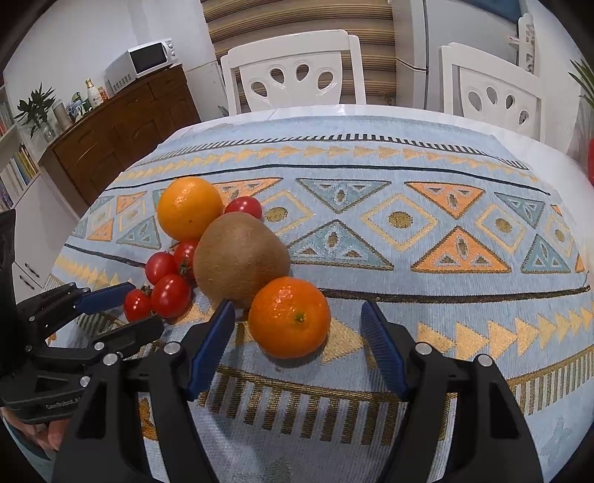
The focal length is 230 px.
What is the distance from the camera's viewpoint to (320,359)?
0.379 ft

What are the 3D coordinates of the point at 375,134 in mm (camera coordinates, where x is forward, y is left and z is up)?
(257, -99, 142)

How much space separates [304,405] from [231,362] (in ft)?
0.17

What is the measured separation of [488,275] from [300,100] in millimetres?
560

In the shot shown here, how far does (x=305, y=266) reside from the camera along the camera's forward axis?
6.09 inches

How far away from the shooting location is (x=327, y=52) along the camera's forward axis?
0.41 meters

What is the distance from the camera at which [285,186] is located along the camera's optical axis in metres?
0.21

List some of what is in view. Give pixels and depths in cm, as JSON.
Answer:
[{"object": "tangerine", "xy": [290, 316], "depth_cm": 10.1}, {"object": "kiwi", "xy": [241, 256], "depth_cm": 11.7}, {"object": "desk", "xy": [426, 230], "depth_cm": 15.3}]

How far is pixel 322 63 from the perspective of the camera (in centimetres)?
43.5

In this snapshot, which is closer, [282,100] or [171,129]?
[282,100]

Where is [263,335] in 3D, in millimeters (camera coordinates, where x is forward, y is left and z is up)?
(104, 16, -43)

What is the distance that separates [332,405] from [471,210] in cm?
18.2

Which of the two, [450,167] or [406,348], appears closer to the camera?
[406,348]

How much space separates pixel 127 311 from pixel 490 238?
0.934ft

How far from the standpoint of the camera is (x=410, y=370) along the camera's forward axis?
65 millimetres

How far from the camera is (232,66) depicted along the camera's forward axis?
45.9 cm

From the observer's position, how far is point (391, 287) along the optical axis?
134mm

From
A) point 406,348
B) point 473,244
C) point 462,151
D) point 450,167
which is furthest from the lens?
point 462,151
